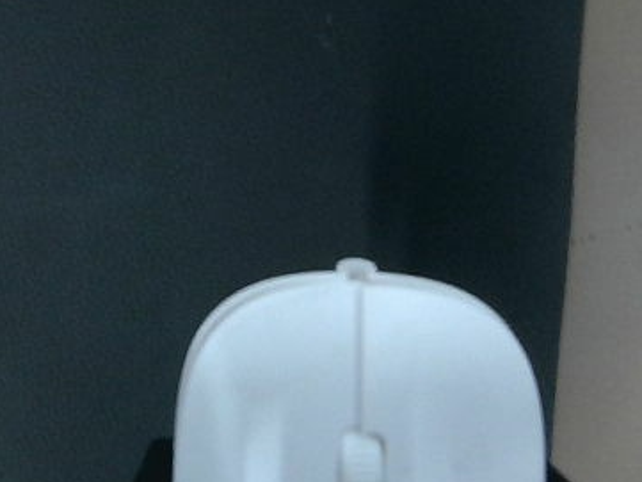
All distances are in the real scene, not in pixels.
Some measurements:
Straight-line distance, the spot at pixel (578,344) to the spot at pixel (18,91): 16.1 cm.
The depth of the spot at pixel (114,72) is 19.9 cm.
The spot at pixel (577,192) sits 21.6 cm from the camera.
From the lens, the spot at pixel (578,344) is about 22.8 cm away.
Of the spot at pixel (479,331) and the spot at pixel (123,232), the more distant from the viewpoint is the spot at pixel (123,232).
The spot at pixel (568,443) is at a depth of 23.7 cm.
From the viewpoint of this photo, the spot at pixel (18,91) is 19.9 cm away.
The estimated distance from the spot at pixel (114,72) to the spot at pixel (479,331) is 11.4 cm.
